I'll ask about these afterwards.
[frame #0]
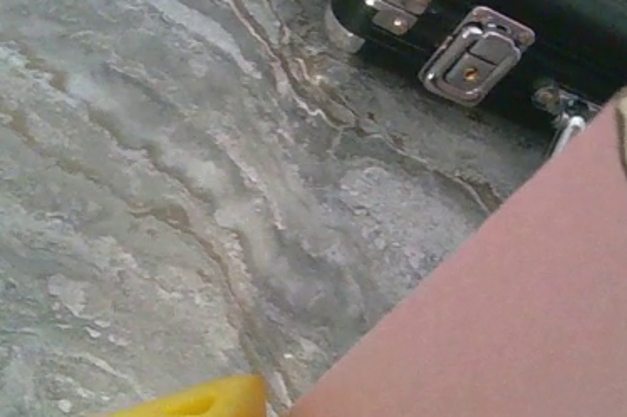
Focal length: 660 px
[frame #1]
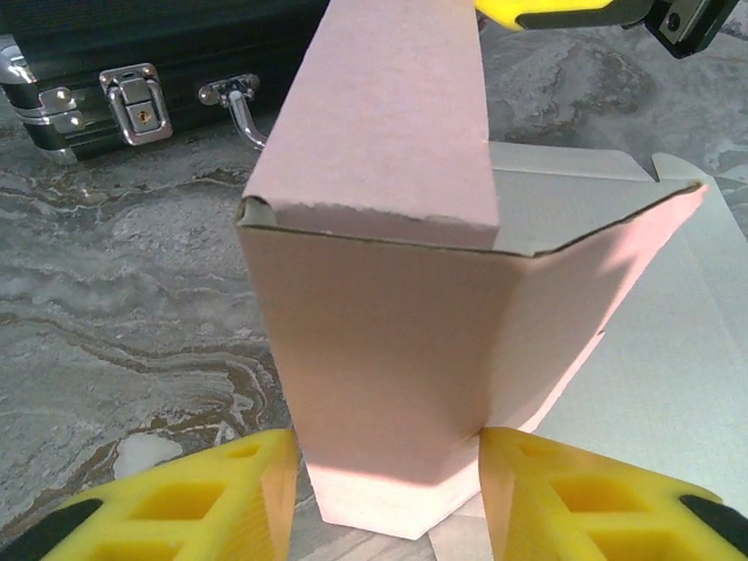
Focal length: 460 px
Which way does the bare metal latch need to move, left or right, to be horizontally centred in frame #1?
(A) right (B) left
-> A
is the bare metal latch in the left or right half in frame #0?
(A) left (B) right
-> B
